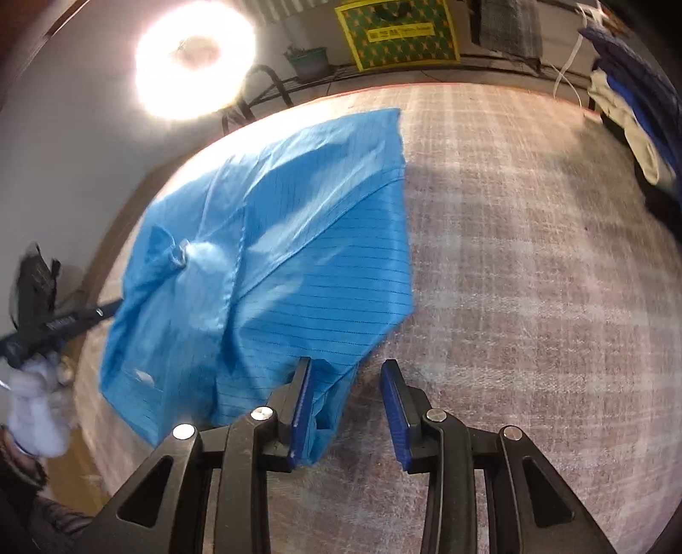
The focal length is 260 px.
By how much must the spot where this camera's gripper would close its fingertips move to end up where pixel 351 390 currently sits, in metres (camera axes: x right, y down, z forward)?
(0.003, 0.013, 0.001)

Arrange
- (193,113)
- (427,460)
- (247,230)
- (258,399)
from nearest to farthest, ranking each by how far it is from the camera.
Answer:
(427,460), (258,399), (247,230), (193,113)

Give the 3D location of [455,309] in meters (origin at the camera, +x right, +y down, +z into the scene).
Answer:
(0.060, 0.008, 0.131)

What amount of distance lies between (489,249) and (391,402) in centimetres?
10.9

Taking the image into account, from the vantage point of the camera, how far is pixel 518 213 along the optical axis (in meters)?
0.141

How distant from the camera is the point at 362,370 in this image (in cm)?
13.4

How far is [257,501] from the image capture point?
0.042 m

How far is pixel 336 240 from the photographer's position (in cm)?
13.2

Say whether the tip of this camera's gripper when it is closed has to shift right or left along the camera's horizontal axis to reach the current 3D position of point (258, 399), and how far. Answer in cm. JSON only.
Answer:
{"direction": "left", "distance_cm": 4.2}

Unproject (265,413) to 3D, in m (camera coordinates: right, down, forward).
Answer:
(-0.024, 0.036, 0.072)

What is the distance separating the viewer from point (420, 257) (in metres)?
0.154

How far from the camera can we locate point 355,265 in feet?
0.414

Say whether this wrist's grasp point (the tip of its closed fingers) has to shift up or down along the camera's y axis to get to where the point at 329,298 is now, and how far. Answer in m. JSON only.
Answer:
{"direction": "up", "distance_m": 0.034}

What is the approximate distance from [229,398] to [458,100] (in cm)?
36.5

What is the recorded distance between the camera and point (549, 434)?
0.271 ft

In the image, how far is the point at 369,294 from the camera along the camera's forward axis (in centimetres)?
12.2

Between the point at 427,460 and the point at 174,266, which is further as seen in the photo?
the point at 174,266

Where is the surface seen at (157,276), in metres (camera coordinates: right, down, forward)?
(-0.166, -0.016, 0.193)

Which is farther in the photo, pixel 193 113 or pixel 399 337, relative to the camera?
pixel 193 113

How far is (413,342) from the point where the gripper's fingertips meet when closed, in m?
0.037

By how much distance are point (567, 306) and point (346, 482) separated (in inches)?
5.89

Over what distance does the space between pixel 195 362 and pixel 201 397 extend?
0.021 meters

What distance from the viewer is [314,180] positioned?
0.159 meters

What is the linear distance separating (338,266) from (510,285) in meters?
0.095

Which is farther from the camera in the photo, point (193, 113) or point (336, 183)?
point (193, 113)

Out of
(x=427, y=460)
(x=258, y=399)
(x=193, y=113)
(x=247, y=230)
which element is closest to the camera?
(x=427, y=460)

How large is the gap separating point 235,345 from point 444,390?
109 mm
